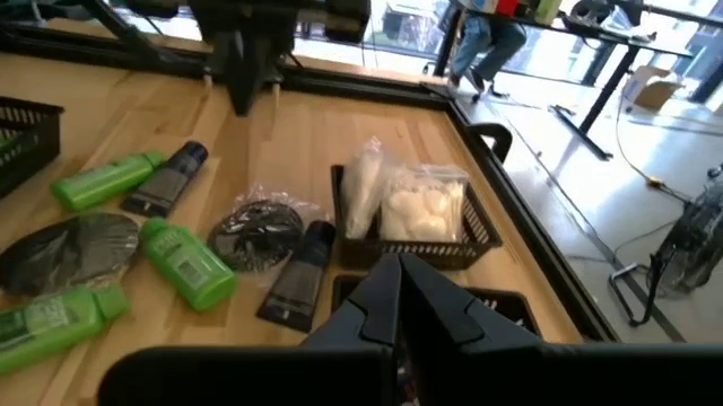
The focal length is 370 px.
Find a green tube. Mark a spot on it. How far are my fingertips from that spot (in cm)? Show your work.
Where the fingertips would meet: at (404, 266), depth ≈ 10.9 cm
Green tube: at (43, 327), depth ≈ 23.4 cm
Ahead = object depth - fingertip depth = 23.4 - 10.9 = 12.5 cm
Right of the fingertips ≈ -22.1 cm
Down from the fingertips ≈ 6.2 cm
Distance = √(ahead² + right² + down²) = √(12.5² + (-22.1)² + 6.2²) = 26.1 cm
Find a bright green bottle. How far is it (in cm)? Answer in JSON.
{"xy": [179, 254], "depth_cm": 29.6}
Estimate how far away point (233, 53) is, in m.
0.262
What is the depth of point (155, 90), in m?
0.542
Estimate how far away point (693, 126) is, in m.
3.683
